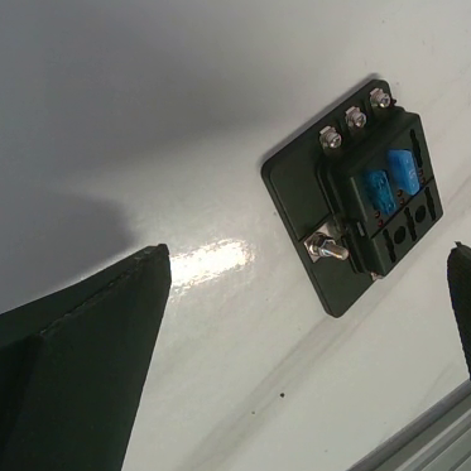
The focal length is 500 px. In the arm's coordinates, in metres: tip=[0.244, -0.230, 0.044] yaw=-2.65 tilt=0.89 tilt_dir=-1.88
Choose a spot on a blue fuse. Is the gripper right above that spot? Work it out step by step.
Blue fuse: pixel (402, 163)
Where the gripper would land: (222, 218)
Error right in the picture: about 0.064 m
Error up in the picture: about 0.014 m
Picture right, in the arm's axes = (cos(yaw), sin(yaw)) = (cos(-2.65), sin(-2.65)) = (-0.882, -0.472)
Picture up, in the arm's axes = (-sin(yaw), cos(yaw)) = (0.472, -0.882)
Move = error right * picture right + error up * picture up = 0.064 * (-0.882, -0.472) + 0.014 * (0.472, -0.882) = (-0.050, -0.043) m
Goal = tip + move = (0.244, -0.230) + (-0.050, -0.043) = (0.194, -0.273) m
Distance to move = sqrt((-0.050)^2 + (-0.043)^2) = 0.066 m
Lined up (within 0.02 m)? 0.066 >= 0.02, so no
